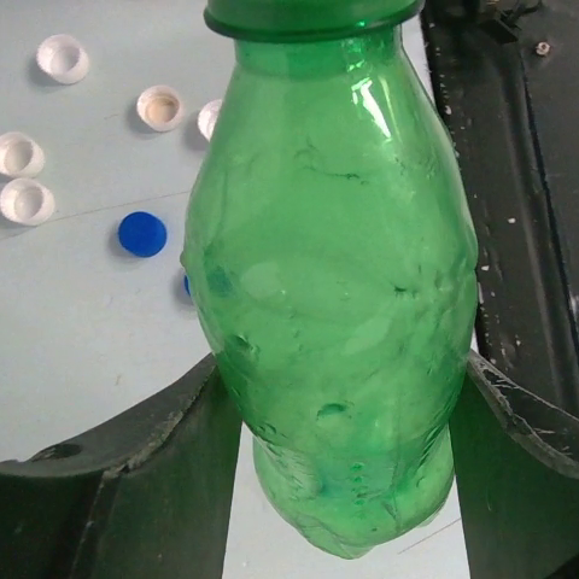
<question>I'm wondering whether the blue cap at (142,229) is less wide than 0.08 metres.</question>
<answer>Yes.</answer>
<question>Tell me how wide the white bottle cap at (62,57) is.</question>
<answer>0.036 metres.</answer>
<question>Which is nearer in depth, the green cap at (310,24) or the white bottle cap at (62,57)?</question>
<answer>The green cap.</answer>
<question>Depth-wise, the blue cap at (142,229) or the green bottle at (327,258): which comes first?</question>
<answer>The green bottle.</answer>
